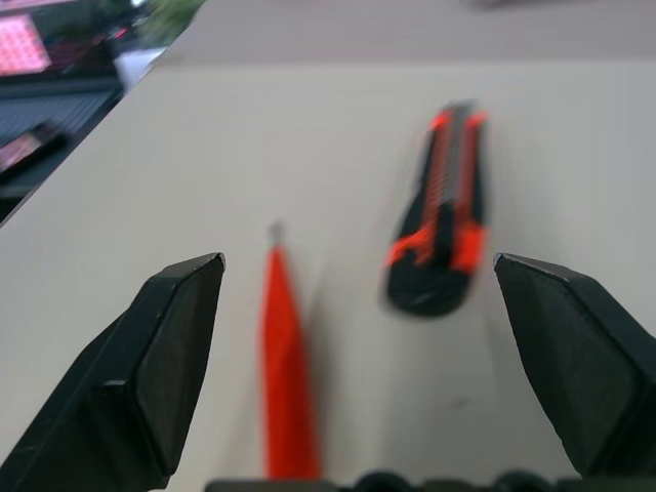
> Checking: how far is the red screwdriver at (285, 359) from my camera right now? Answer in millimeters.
Looks like 159 mm.
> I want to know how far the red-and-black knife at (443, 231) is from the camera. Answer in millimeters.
Roughly 174 mm.
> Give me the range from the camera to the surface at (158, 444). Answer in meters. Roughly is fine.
Somewhere near 0.07 m.
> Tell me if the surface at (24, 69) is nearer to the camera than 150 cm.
Yes
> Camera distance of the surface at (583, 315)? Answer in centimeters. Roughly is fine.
Maybe 7 cm.
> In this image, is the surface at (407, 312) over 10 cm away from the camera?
Yes
